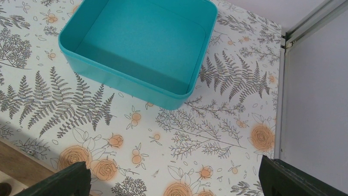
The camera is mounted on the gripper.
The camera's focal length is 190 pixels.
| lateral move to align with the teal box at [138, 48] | 7 cm to the left. |
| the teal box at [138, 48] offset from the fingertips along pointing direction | 25 cm. |
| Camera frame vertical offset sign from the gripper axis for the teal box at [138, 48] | Up. |
